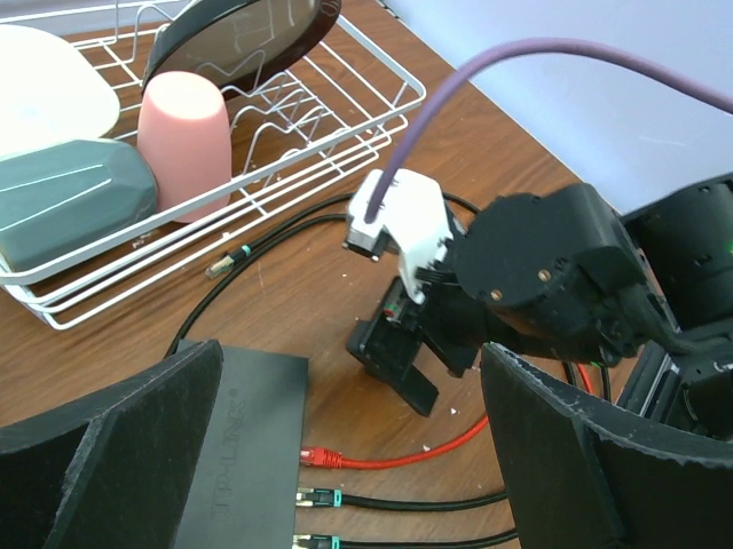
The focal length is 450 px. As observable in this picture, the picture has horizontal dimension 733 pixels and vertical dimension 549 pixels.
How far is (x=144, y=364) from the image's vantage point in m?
0.338

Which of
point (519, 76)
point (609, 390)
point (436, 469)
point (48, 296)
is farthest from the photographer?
point (519, 76)

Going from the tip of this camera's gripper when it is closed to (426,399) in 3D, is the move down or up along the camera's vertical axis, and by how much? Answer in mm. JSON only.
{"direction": "down", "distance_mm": 66}

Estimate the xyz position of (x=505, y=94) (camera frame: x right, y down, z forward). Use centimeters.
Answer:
(23.0, -32.1, 77.5)

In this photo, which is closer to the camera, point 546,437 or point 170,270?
point 546,437

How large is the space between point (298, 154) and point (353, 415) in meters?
0.219

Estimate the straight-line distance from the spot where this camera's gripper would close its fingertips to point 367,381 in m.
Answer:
0.253

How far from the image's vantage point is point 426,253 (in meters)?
0.265

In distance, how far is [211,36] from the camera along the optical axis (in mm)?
352

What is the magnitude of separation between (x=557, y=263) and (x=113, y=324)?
0.324 metres

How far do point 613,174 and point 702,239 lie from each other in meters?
0.583

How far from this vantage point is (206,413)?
0.442 feet

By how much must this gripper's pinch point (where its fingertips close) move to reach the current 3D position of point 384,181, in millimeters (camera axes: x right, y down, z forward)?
(14, -77, 95)

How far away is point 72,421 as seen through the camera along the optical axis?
80 mm

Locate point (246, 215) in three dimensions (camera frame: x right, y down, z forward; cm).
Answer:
(-12.5, -6.2, 44.0)

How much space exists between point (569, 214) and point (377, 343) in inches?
5.67

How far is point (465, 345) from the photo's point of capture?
0.989 feet

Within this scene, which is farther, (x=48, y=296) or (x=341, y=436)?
(x=341, y=436)

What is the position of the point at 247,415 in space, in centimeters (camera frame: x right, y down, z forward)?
(-9.0, 9.9, 31.9)

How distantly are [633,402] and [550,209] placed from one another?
40.0cm

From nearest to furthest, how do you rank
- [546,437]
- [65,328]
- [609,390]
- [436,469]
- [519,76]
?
1. [546,437]
2. [65,328]
3. [436,469]
4. [609,390]
5. [519,76]

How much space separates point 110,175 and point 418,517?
342 mm

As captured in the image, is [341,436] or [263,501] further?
[341,436]

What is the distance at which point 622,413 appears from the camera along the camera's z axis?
0.285 ft

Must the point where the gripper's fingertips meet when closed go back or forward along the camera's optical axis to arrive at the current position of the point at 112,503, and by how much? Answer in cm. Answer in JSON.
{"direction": "back", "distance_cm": 6.3}

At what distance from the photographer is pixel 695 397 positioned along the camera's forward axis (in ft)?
1.585

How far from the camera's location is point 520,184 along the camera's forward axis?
0.631 m
